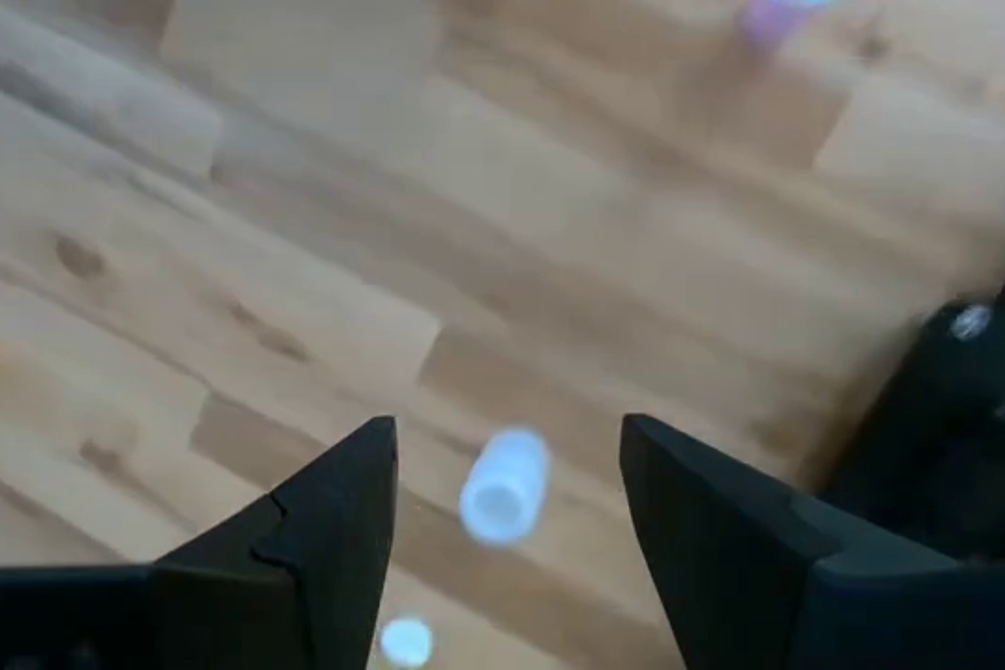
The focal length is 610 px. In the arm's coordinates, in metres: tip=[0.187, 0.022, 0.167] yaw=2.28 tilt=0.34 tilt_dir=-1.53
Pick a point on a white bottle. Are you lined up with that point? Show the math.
White bottle: at (505, 488)
Going straight down, the gripper lands at: (586, 319)
Offset right in the image ≈ -0.024 m
Offset up in the image ≈ -0.059 m
Image right, in the arm's axes = (cos(yaw), sin(yaw)) = (cos(2.28), sin(2.28)) = (-0.651, 0.759)
Image up, in the arm's axes = (-sin(yaw), cos(yaw)) = (-0.759, -0.651)
Move = offset right * image right + offset up * image up = -0.024 * (-0.651, 0.759) + (-0.059) * (-0.759, -0.651) = (0.060, 0.020) m
Target = tip + move = (0.187, 0.022) + (0.060, 0.020) = (0.247, 0.042) m
Distance to move = sqrt(0.060^2 + 0.020^2) = 0.063 m
Lined up (within 0.02 m)? 0.063 >= 0.02, so no
